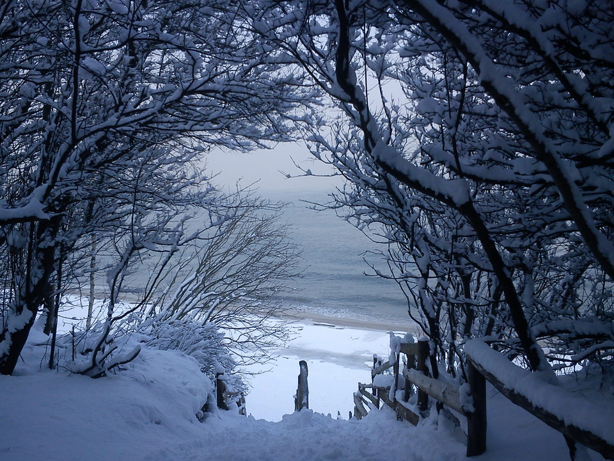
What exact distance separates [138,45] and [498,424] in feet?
18.1

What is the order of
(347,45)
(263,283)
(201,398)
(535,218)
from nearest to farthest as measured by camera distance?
(347,45), (535,218), (201,398), (263,283)

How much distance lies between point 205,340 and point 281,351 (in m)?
14.3

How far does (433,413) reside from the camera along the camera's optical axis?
4.45 metres

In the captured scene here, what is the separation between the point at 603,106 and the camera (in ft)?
8.45

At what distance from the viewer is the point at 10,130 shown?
495 centimetres

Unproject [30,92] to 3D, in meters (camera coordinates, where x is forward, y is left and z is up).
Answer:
(4.93, 3.15, 1.57)

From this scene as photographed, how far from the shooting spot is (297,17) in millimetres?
3416

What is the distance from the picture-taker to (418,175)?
2508mm

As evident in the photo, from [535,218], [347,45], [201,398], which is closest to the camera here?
[347,45]

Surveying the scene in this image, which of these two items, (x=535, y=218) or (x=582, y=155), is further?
(x=535, y=218)

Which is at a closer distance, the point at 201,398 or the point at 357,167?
the point at 357,167

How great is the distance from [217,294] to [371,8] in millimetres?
11090

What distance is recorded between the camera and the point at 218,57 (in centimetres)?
428

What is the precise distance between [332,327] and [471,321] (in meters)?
23.5

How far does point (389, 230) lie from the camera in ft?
18.2

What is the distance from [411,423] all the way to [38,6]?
6374 mm

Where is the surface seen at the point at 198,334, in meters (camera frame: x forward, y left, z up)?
(9.57, 2.39, -2.30)

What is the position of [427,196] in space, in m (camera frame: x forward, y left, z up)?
(4.74, -1.32, 0.37)

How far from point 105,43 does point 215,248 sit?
31.0ft

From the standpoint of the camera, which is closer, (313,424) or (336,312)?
(313,424)

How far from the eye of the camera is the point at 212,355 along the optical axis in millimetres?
10398

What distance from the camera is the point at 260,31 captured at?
3.43m
